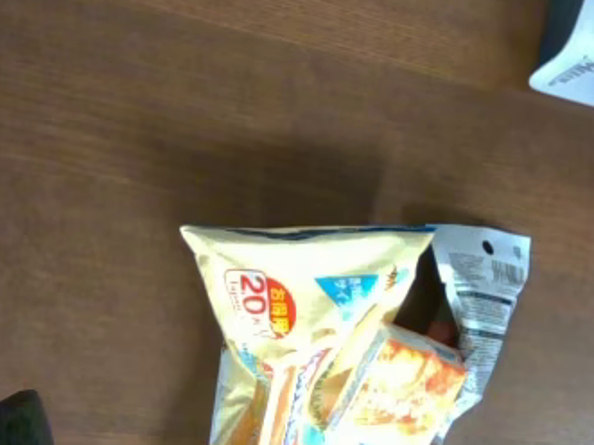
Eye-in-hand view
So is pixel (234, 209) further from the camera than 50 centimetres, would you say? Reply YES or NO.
NO.
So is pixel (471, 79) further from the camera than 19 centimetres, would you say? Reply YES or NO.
YES.
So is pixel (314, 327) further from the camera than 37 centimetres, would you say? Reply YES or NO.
NO.
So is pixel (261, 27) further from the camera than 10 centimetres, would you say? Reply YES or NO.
YES.
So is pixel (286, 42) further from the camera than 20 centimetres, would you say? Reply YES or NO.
YES.
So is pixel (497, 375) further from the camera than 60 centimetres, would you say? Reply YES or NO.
NO.
